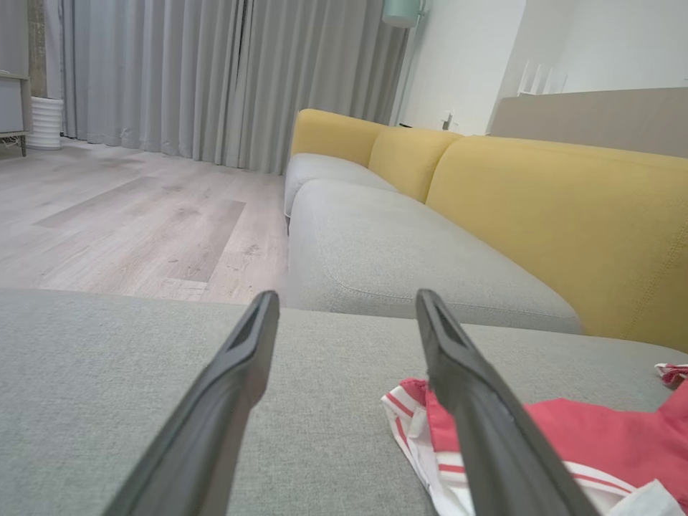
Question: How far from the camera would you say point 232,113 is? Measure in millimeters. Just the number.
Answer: 3344

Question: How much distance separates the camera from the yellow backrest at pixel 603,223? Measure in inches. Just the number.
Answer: 29.3

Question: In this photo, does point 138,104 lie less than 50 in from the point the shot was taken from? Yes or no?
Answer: no

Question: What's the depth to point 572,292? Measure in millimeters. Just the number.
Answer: 779

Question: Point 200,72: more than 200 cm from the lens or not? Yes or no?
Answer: yes

